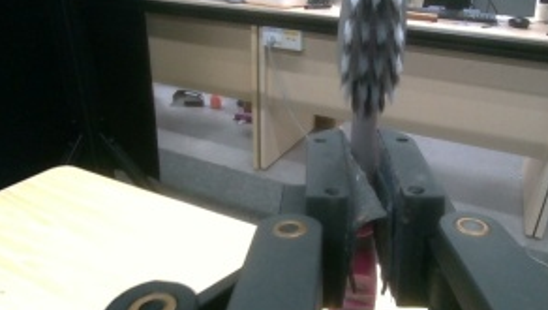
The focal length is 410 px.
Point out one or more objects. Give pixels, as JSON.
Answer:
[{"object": "toothbrush", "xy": [370, 23]}]

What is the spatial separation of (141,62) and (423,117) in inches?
39.61

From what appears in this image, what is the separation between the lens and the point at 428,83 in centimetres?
141.7

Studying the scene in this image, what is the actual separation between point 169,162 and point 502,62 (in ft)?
4.92

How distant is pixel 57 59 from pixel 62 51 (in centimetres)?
4.7

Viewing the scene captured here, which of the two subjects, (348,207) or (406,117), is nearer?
(348,207)

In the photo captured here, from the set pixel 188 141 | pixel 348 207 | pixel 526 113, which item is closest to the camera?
pixel 348 207

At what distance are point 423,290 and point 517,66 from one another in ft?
4.71

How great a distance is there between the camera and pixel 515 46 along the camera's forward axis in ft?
2.76

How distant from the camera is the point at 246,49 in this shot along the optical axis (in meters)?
1.70

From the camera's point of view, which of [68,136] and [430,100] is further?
[68,136]

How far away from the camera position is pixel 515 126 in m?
1.33

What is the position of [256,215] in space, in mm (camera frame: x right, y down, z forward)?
(-63, 234, 1637)

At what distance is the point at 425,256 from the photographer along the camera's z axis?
0.08 meters

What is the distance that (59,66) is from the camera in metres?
1.45

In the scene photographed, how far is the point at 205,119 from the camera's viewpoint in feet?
8.14

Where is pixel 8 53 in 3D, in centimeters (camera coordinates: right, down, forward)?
(-81.1, -31.5, 133.7)

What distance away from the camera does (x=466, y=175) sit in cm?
187.7
